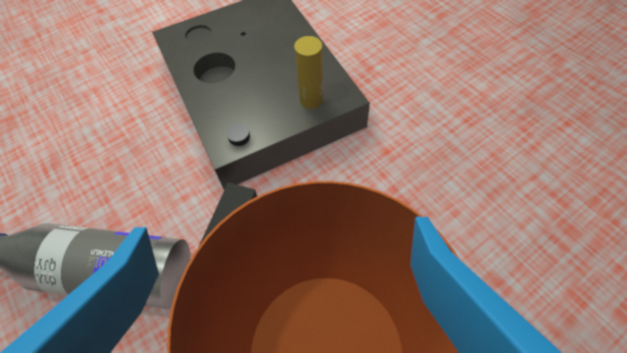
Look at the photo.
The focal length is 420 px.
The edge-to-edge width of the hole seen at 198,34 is 3 cm.
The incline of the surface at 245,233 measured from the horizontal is 87°.
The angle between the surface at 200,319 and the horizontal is 85°.
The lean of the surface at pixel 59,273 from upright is 53°.
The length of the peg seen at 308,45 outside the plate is 7 cm.
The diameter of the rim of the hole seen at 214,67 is 5 cm.
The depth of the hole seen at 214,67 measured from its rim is 2 cm.
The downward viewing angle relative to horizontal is 59°.
